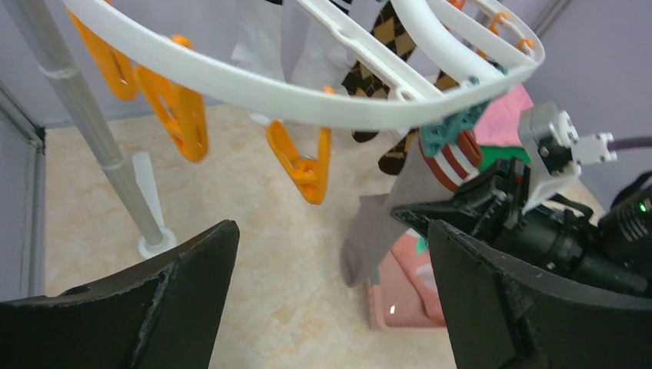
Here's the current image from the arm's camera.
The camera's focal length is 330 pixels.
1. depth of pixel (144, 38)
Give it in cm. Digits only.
11.7
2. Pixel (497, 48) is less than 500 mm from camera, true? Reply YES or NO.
YES
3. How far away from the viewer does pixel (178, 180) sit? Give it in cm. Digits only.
61.4
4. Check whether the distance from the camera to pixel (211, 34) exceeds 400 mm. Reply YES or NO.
YES
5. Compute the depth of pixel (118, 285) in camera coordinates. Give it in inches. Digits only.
3.0
